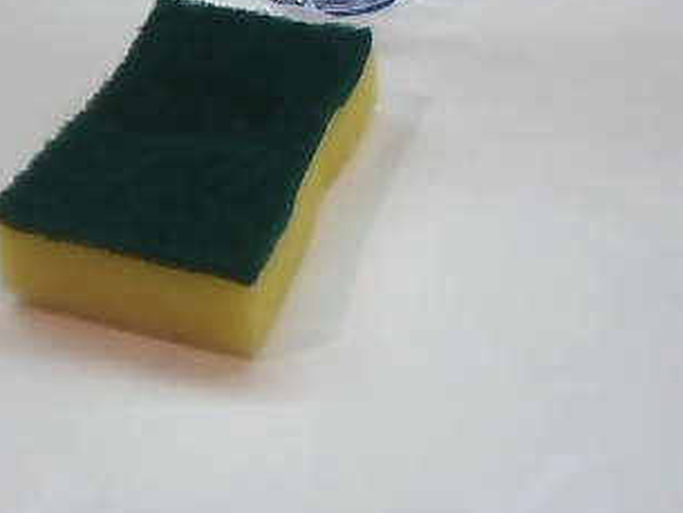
Planning a pinch grasp: is the sponge near (160, 218) narrower than the 4 centimetres finger gap? True or false?
false

The sponge near (160, 218) is how far from the camera (centimeters)? Answer in a sentence.
The z-distance from the camera to the sponge near (160, 218) is 24.5 centimetres.

